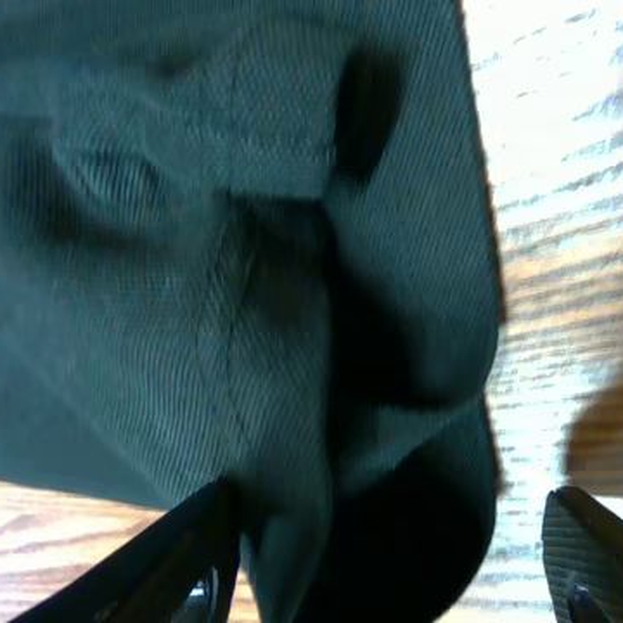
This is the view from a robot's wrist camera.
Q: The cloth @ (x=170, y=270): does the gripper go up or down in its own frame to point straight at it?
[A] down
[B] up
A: [B] up
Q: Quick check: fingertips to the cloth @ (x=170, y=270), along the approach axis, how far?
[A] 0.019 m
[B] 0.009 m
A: [A] 0.019 m
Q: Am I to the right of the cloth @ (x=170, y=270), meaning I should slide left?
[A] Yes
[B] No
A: [A] Yes
